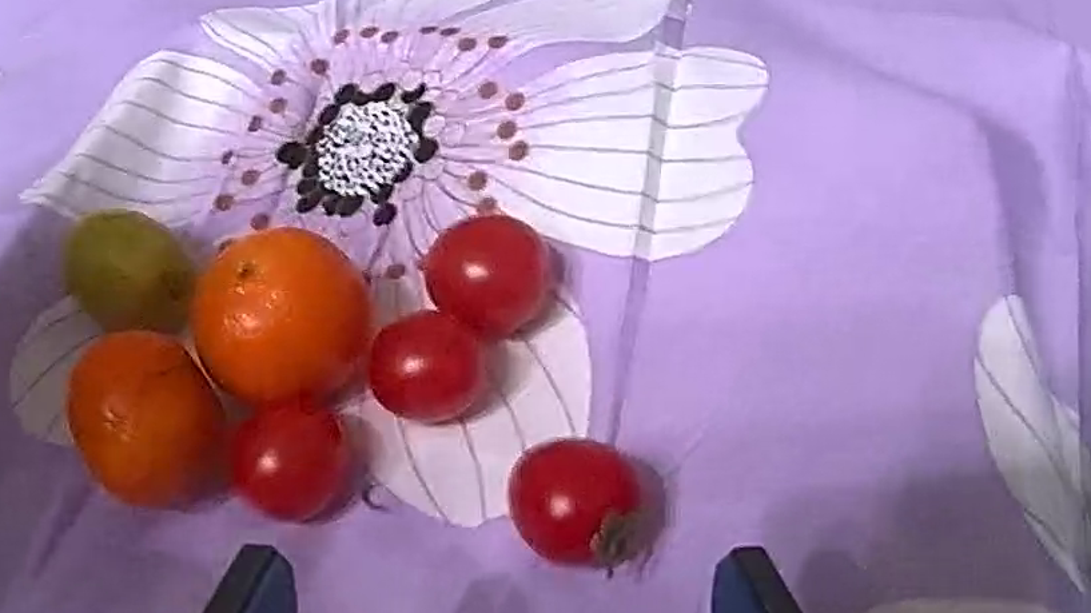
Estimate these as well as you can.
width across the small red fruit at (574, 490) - 2.8 cm
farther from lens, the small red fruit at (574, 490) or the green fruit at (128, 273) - The green fruit
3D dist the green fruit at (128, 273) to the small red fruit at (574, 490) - 13.8 cm
